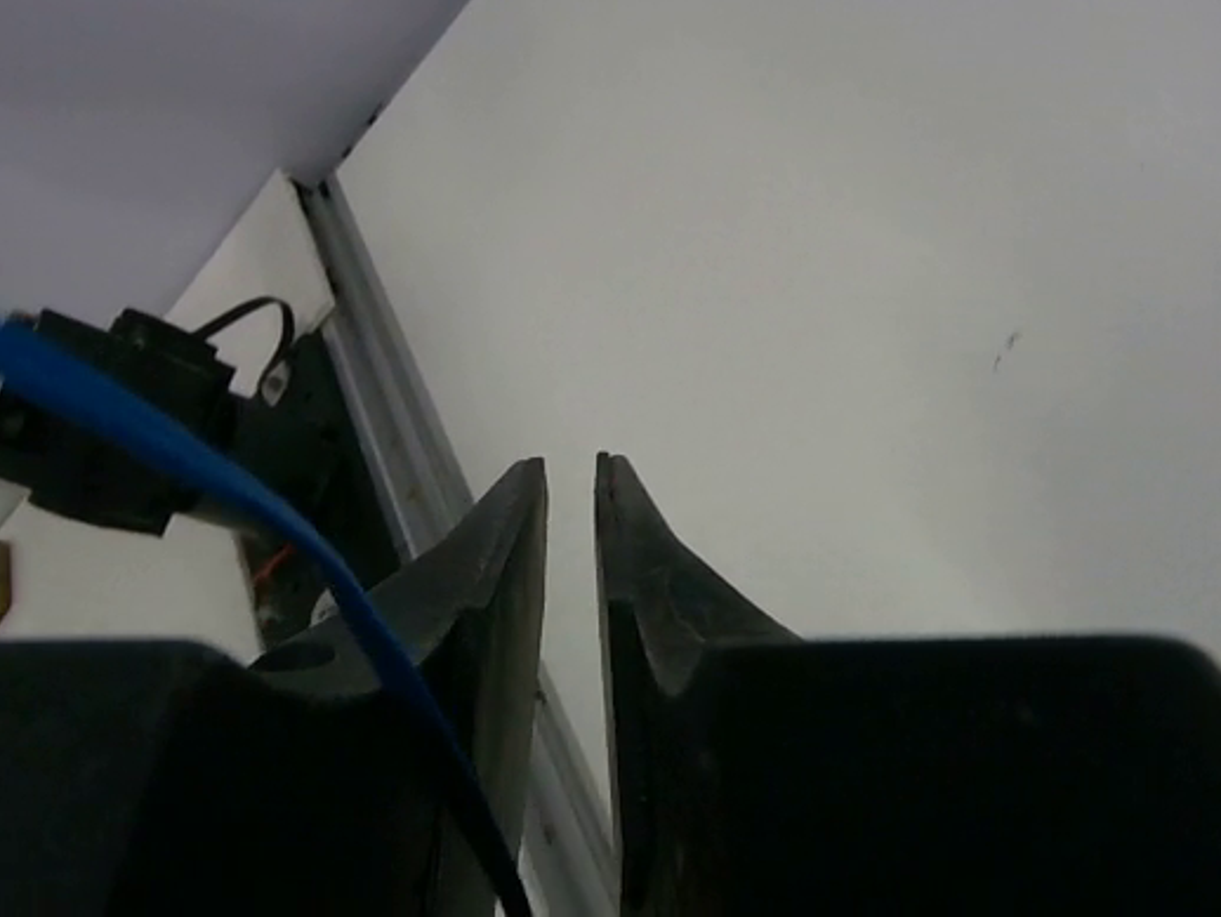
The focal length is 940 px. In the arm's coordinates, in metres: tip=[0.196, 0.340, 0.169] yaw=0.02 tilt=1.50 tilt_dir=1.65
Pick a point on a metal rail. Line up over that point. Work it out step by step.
Metal rail: pixel (383, 406)
Going straight down, the gripper lands at: (941, 678)
Gap right in the image ≈ -0.249 m
Gap up in the image ≈ 0.179 m
Image right, in the arm's axes = (cos(yaw), sin(yaw)) = (cos(0.02), sin(0.02)) = (1.000, 0.020)
Image up, in the arm's axes = (-sin(yaw), cos(yaw)) = (-0.020, 1.000)
Move = gap right * image right + gap up * image up = -0.249 * (1.000, 0.020) + 0.179 * (-0.020, 1.000) = (-0.253, 0.174) m
Goal = tip + move = (0.196, 0.340) + (-0.253, 0.174) = (-0.057, 0.514) m
Distance to move = sqrt((-0.253)^2 + 0.174^2) = 0.307 m
Lined up to begin with (within 0.02 m)? 0.307 >= 0.02, so no
